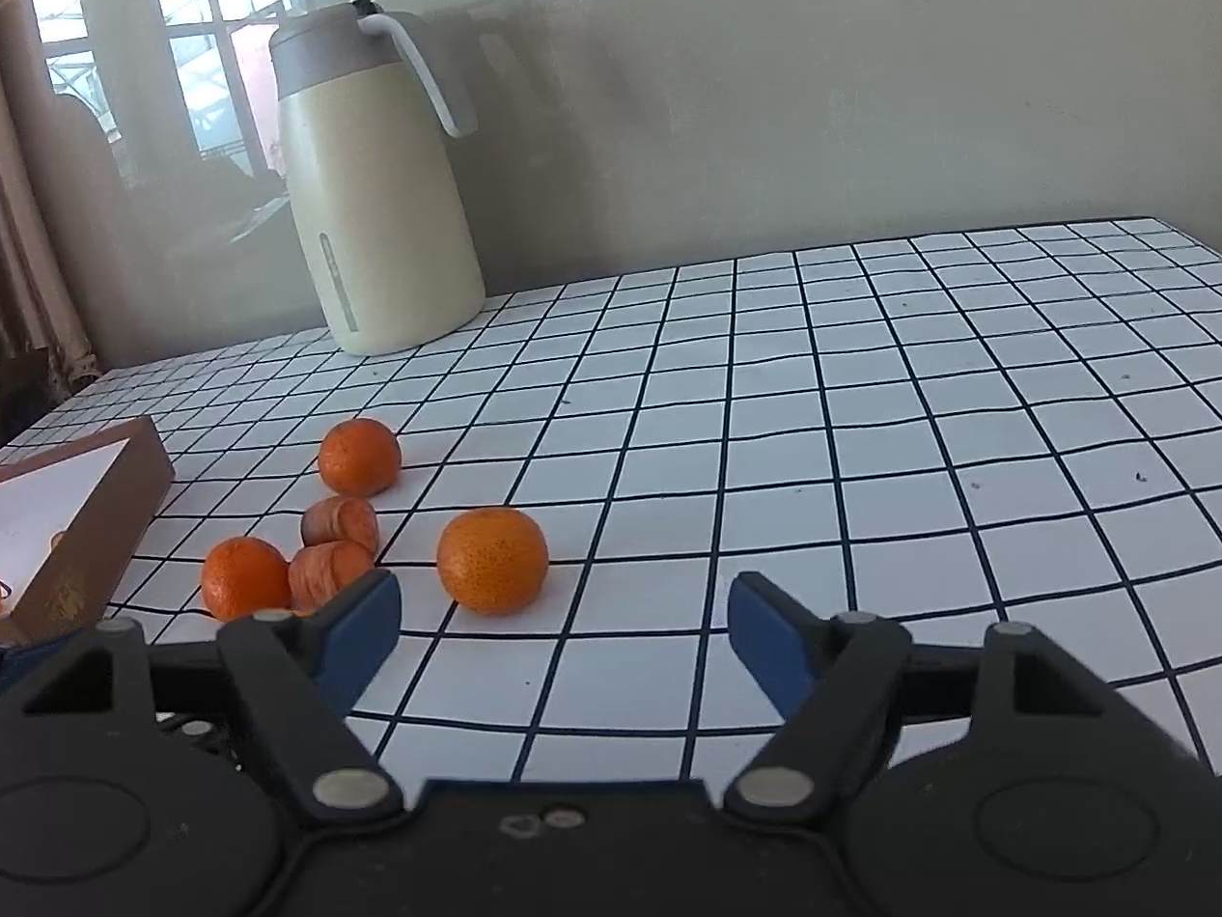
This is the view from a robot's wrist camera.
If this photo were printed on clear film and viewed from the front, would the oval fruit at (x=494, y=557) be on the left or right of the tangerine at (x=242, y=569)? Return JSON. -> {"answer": "right"}
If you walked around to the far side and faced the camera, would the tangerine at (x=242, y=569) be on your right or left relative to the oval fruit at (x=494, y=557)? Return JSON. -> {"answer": "right"}
